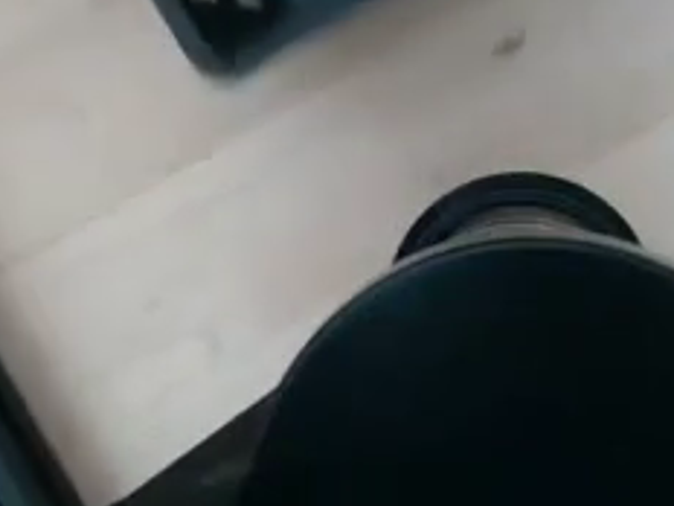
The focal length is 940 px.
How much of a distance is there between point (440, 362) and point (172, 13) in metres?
0.13

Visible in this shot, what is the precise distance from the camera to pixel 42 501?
23.1 cm

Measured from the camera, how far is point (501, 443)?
70mm

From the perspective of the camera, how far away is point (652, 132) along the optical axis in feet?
0.69

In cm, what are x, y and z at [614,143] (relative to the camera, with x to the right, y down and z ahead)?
(6.4, -2.5, 21.2)

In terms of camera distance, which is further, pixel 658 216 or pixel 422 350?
pixel 658 216

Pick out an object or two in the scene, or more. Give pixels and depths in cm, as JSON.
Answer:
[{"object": "black round roll", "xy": [541, 487], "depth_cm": 7.0}]

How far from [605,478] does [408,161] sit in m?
0.16

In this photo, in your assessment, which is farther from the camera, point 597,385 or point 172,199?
point 172,199

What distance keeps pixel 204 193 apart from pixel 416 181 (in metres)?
0.05

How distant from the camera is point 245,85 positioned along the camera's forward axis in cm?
22.4

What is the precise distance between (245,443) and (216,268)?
0.472ft

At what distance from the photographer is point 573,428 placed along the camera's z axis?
0.227ft

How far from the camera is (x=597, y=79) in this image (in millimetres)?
211

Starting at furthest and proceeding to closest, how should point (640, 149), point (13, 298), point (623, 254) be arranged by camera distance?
1. point (13, 298)
2. point (640, 149)
3. point (623, 254)

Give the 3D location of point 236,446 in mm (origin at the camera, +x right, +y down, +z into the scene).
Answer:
(-9, 18, 89)

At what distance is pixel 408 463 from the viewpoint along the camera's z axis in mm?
71

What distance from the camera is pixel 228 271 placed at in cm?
23.0
